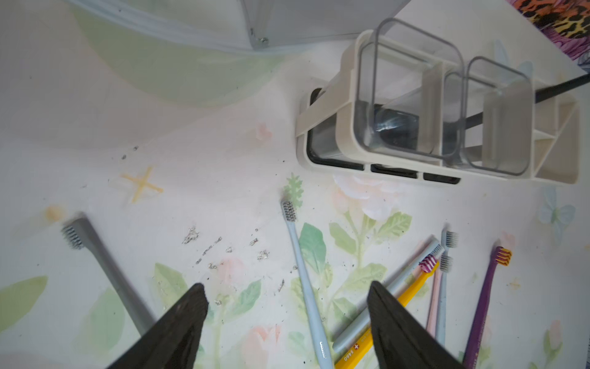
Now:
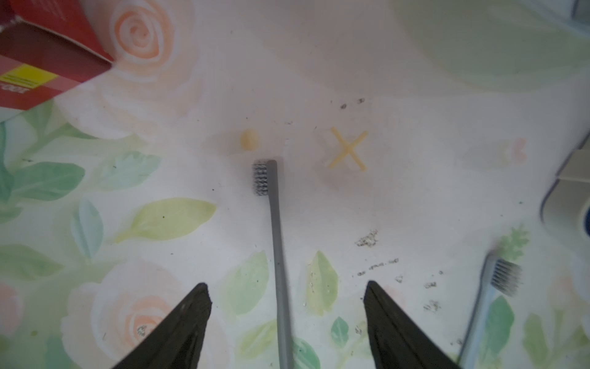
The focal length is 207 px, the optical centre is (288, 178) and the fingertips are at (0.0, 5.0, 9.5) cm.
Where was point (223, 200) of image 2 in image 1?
[51, 268]
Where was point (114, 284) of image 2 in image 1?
out of view
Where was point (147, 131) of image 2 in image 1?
out of view
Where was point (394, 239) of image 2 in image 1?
[210, 224]
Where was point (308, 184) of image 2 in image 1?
[122, 220]
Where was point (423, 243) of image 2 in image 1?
[233, 217]
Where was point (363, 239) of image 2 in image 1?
[187, 237]
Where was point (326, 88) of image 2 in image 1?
[103, 150]
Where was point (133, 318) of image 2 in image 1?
out of view
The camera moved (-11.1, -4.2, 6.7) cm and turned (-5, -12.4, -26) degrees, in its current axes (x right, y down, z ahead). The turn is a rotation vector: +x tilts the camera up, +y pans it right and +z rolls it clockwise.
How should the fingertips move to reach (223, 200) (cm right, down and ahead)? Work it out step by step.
Match in image 1: (51, 268)
Lens distortion: small
With the camera's turn undone = (51, 268) rotated by (5, 12.4, 26) degrees = (128, 152)
Shift in x = 128 − 223 = -95 px
Pixels from centre = 128 − 288 = -160 px
Depth = (focal length × move right − pixels from centre × move ahead) / shift = (207 × (-11.1) − (-160) × 6.7) / (-95) = (-2297.7 − (-1072)) / (-95) = -1225.7 / (-95) = 12.9 cm
Right of the camera = (x − centre x) × depth / focal length = (223 − 288) × 12.9 / 207 = -4.1 cm
Down from the camera = (y − centre y) × depth / focal length = (200 − 178) × 12.9 / 207 = 1.4 cm
From the fingertips = (right, down, depth) − fingertips = (-4.1, 1.4, 12.9) − (0.0, 5.0, 9.5) = (-4.1, -3.6, 3.4) cm
Between the fingers? no
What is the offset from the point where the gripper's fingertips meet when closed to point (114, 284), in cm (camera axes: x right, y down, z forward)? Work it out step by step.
Match in image 1: out of view, so can't triangulate
Estimated depth ≈ 13.5 cm
Right of the camera ≈ -11.4 cm
Down from the camera ≈ 6.5 cm
From the fingertips = (right, down, depth) − fingertips = (-11.4, 6.5, 13.5) − (0.0, 5.0, 9.5) = (-11.4, 1.5, 4.0) cm
Between the fingers? no
